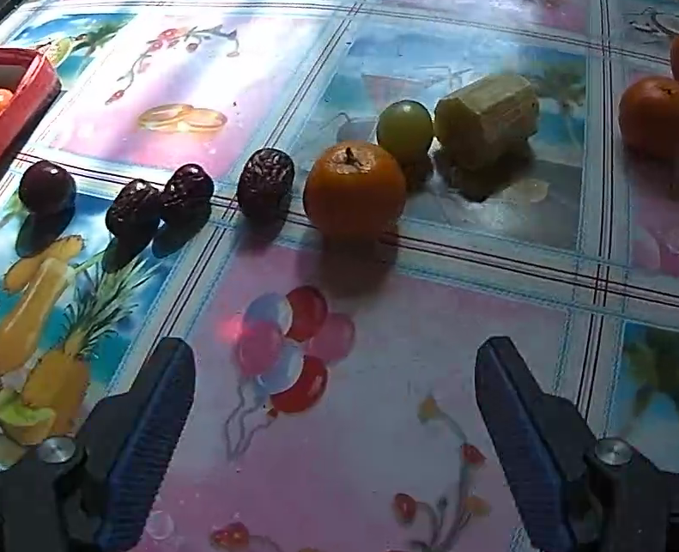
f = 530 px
The depth at the point at 662,467 is 14 cm.
The point at 344,18 has a depth from the camera of 28 cm.
The point at 460,53 lies at roughly 25 cm from the camera.
The camera's distance to the point at 628,315 comes out to 17 cm.
Straight-line distance, the point at 662,467 to the point at 344,18: 27 cm.
The point at 387,176 and the point at 73,449 differ in depth, and the closer of them is the point at 73,449.
